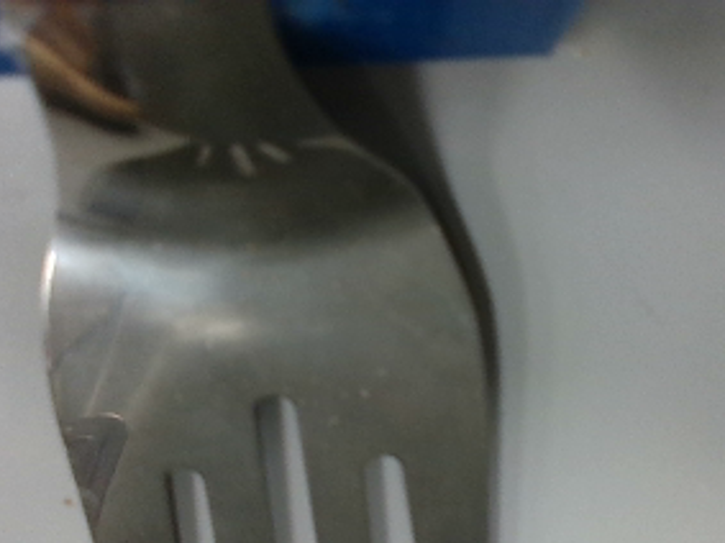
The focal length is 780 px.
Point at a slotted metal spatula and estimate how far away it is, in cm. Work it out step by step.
Position in the image: (252, 270)
Endpoints: (49, 307), (472, 307)
Size in pixels = 472 - 49 = 423 px
Real size: about 4.0 cm
Distance = focal length * real size / size in pixels = 780 * 4.0 / 423 = 7.4 cm
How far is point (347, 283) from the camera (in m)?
0.073
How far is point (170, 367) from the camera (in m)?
0.078
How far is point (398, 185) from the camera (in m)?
0.070
